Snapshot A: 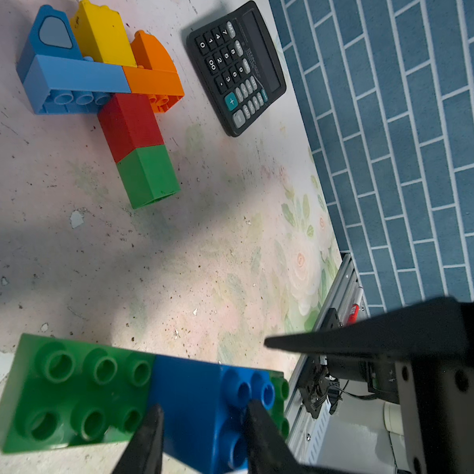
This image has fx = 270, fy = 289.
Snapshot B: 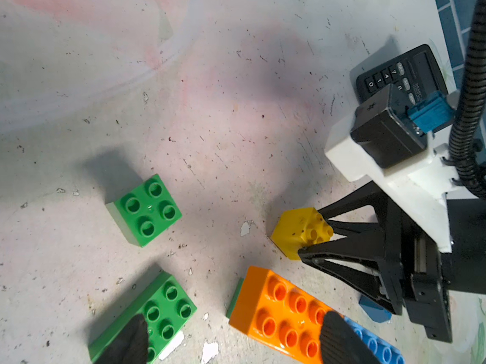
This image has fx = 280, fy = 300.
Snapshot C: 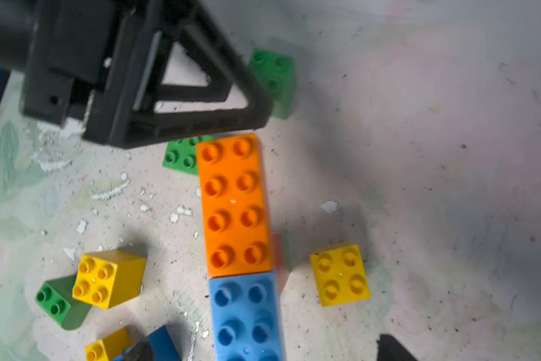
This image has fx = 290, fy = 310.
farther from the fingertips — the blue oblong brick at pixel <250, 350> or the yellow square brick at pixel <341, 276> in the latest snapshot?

The yellow square brick

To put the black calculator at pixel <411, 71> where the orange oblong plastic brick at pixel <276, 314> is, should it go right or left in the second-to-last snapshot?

Left

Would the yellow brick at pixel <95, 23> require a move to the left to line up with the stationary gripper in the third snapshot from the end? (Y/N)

N

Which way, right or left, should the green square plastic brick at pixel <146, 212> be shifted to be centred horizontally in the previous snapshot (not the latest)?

Right

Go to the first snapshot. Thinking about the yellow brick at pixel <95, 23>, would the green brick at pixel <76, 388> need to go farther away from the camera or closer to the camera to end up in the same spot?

Farther

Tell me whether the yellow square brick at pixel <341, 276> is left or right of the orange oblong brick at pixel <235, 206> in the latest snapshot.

Right

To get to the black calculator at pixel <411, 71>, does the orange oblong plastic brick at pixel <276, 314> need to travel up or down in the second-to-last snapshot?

Up

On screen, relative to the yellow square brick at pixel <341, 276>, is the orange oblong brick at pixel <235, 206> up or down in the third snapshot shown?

Up

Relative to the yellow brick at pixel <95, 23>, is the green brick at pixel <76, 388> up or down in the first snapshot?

Down

